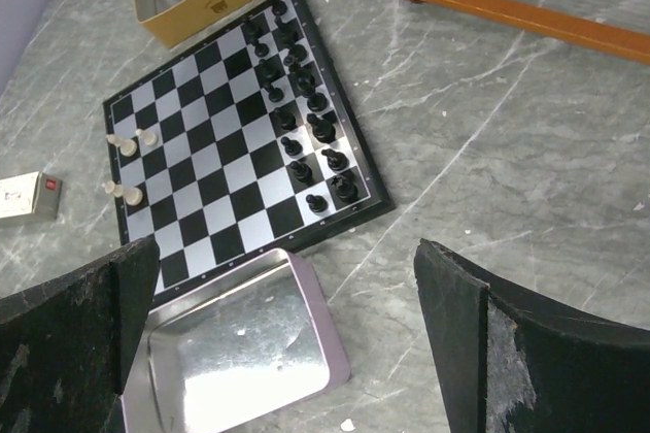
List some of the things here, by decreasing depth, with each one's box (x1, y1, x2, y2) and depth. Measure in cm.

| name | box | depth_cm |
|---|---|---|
| white chess piece | [135, 129, 158, 146] | 50.4 |
| white chess piece | [123, 188, 143, 206] | 48.3 |
| black chess piece | [256, 59, 277, 81] | 46.0 |
| black chess piece | [261, 80, 284, 103] | 44.8 |
| black chess piece | [272, 107, 297, 130] | 43.5 |
| black chess piece | [299, 84, 328, 112] | 42.3 |
| black chess piece | [280, 136, 303, 157] | 42.0 |
| black chess piece | [307, 113, 336, 143] | 41.4 |
| black chess piece | [288, 161, 312, 182] | 40.9 |
| black chess piece | [321, 148, 348, 172] | 39.5 |
| black chess piece | [306, 194, 328, 213] | 39.2 |
| black chess piece | [331, 175, 358, 203] | 38.6 |

